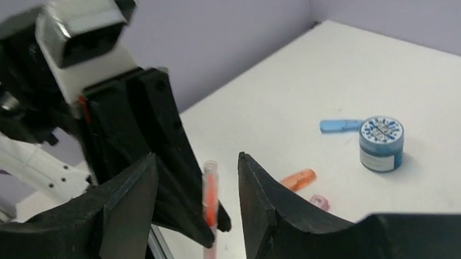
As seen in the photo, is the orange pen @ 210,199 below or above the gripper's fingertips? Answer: below
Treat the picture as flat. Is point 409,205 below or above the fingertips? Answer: below
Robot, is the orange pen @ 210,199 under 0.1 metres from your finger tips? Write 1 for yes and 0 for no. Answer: 1
